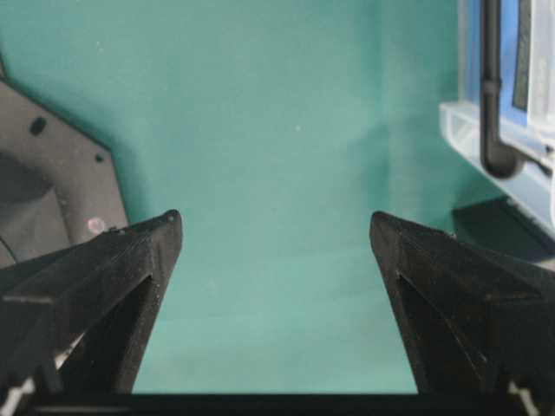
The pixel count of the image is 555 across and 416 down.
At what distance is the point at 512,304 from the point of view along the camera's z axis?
0.090 meters

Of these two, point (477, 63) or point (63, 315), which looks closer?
point (63, 315)

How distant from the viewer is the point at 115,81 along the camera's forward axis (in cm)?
33.7

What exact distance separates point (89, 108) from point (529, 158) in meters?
0.250

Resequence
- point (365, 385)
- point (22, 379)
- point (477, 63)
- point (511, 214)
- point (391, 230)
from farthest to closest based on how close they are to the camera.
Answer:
1. point (365, 385)
2. point (511, 214)
3. point (477, 63)
4. point (391, 230)
5. point (22, 379)

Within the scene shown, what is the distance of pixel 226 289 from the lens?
0.397 m

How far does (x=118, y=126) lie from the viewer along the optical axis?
0.348m

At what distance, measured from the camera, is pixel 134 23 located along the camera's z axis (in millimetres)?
326

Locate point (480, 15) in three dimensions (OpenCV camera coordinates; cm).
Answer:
(9.7, -8.7, 25.3)

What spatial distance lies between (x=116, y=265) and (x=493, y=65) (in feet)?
0.682

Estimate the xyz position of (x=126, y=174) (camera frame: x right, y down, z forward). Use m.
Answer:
(-0.093, -0.019, 0.360)

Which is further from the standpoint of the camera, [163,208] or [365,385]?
[365,385]

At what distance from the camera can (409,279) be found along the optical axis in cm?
13.0

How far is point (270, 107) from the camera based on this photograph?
13.76 inches

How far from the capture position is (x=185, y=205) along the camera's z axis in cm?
37.0

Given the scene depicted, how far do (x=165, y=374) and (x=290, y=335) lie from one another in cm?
10.0

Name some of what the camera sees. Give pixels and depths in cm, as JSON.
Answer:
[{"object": "cloth", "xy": [277, 130], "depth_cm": 35.5}]

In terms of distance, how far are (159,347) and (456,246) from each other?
32.8cm
